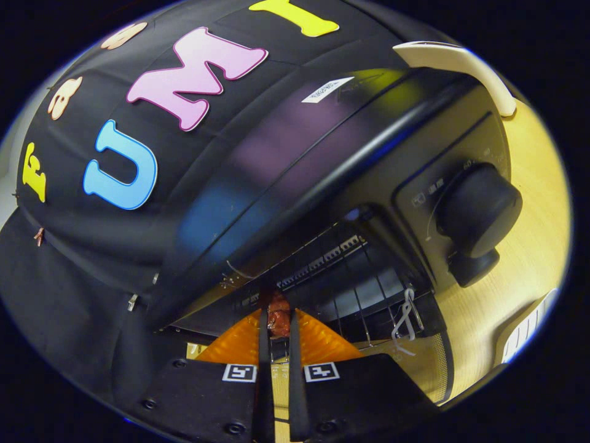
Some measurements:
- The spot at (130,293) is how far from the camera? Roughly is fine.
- Approx. 65 centimetres
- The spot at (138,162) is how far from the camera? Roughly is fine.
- Approx. 45 centimetres
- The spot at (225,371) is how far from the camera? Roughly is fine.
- Approx. 6 centimetres
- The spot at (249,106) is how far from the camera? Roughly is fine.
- Approx. 43 centimetres
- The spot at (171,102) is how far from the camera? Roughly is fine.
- Approx. 37 centimetres
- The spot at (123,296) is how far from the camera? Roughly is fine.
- Approx. 61 centimetres
